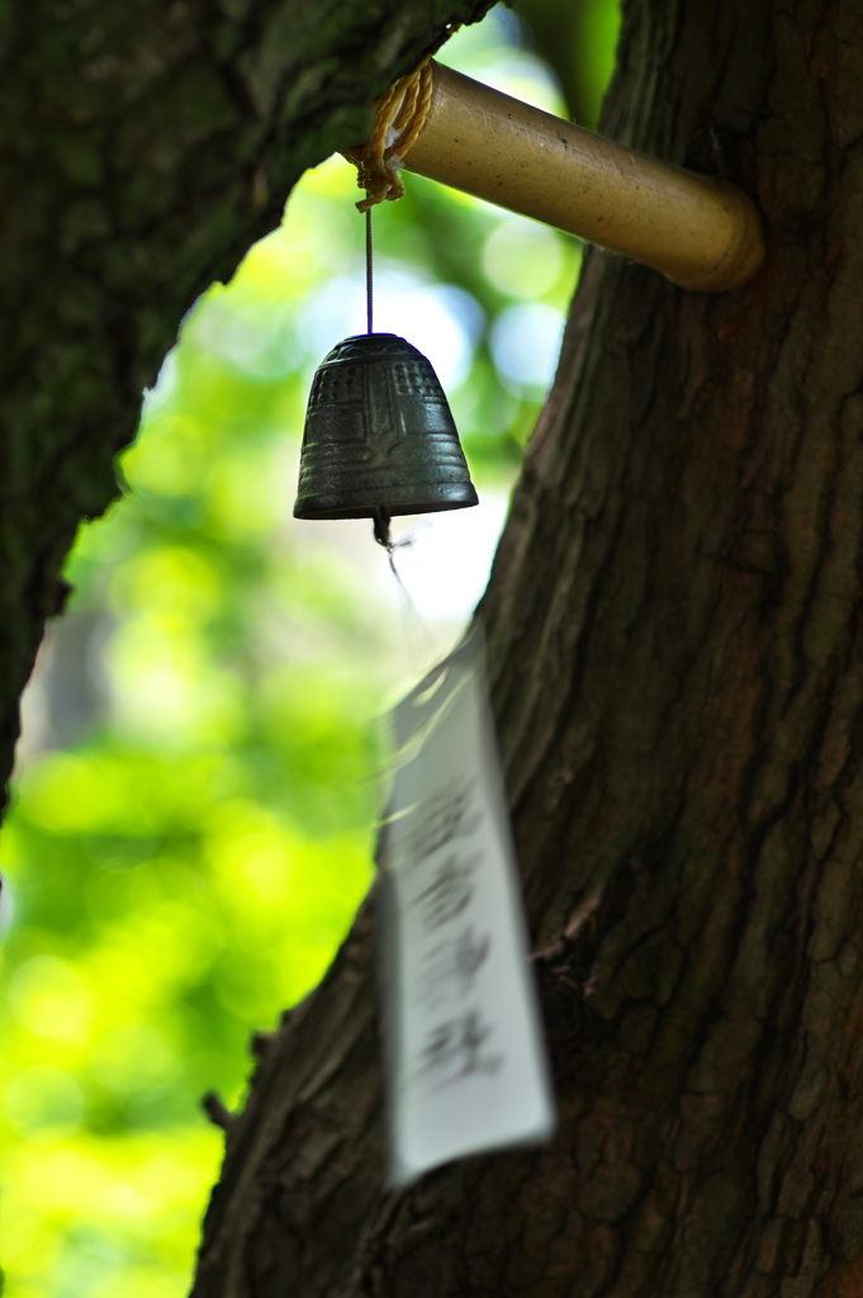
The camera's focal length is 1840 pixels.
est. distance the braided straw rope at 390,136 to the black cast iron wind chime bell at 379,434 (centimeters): 11.2
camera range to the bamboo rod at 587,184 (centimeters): 64.6
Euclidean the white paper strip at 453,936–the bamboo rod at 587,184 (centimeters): 26.6
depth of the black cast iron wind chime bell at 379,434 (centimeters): 66.6
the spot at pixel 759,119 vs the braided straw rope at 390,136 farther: spot at pixel 759,119
